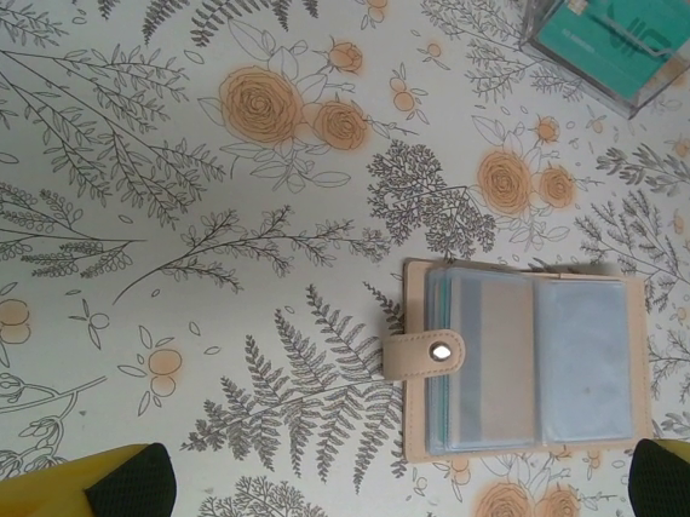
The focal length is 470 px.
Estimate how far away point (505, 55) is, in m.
0.301
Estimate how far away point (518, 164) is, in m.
0.295
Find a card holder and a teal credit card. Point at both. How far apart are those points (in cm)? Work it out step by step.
Card holder: at (545, 372), depth ≈ 26.9 cm
Teal credit card: at (620, 41), depth ≈ 30.3 cm
Gap across the image ≈ 21.7 cm
Depth gap = 30.3 - 26.9 = 3.4 cm
Distance = √(gap across the image² + depth gap²) = √(21.7² + 3.4²) = 22.0 cm
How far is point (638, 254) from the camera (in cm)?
33.1
